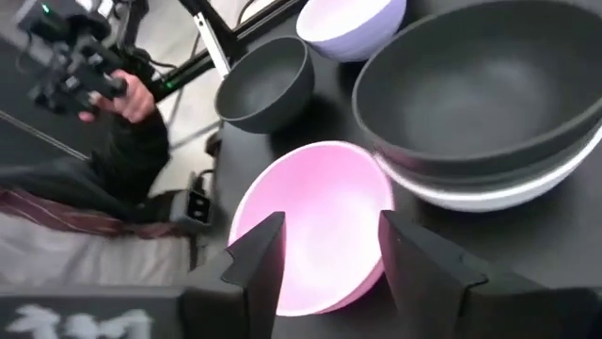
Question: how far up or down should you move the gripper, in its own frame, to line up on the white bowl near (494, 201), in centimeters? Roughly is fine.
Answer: Down: 2 centimeters

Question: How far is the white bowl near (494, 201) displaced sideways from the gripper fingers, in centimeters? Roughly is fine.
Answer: Right: 10 centimeters

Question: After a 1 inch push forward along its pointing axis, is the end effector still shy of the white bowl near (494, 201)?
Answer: Yes

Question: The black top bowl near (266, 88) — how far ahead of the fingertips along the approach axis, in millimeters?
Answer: 374 millimeters

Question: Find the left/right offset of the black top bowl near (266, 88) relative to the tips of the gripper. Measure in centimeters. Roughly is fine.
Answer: Left: 6 centimeters

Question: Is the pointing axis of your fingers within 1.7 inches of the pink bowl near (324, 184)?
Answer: No

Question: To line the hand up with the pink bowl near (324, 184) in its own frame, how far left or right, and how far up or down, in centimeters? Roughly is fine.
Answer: Right: 1 centimeter; down: 7 centimeters

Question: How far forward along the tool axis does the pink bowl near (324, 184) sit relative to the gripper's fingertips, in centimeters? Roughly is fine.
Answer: 19 centimeters

